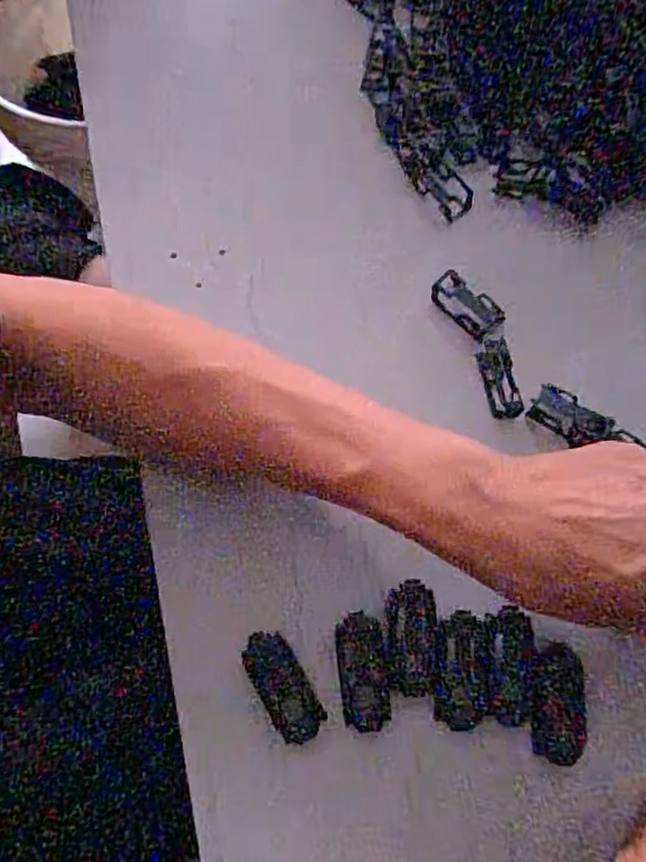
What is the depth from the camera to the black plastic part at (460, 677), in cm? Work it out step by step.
Edges: (461, 609), (460, 731)
Physical size across the line of sight ≈ 5.7 cm
Size in pixels = √((461 − 460)² + (731 − 609)²) = 122 px
Focal length ≈ 630 px
Depth = focal length × physical size ÷ size in pixels = 630 × 5.7 ÷ 122 = 29.4 cm
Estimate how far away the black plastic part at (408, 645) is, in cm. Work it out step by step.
Edges: (409, 579), (416, 698)
Physical size across the line of sight ≈ 5.5 cm
Size in pixels = √((416 − 409)² + (698 − 579)²) = 119 px
Depth = focal length × physical size ÷ size in pixels = 630 × 5.5 ÷ 119 = 29.1 cm
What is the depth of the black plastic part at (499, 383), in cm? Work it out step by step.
Edges: (487, 337), (511, 419)
Physical size across the line of sight ≈ 4.5 cm
Size in pixels = √((511 − 487)² + (419 − 337)²) = 85 px
Depth = focal length × physical size ÷ size in pixels = 630 × 4.5 ÷ 85 = 33.4 cm
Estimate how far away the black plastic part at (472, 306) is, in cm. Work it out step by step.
Edges: (437, 278), (499, 331)
Physical size across the line of sight ≈ 4.4 cm
Size in pixels = √((499 − 437)² + (331 − 278)²) = 82 px
Depth = focal length × physical size ÷ size in pixels = 630 × 4.4 ÷ 82 = 33.8 cm
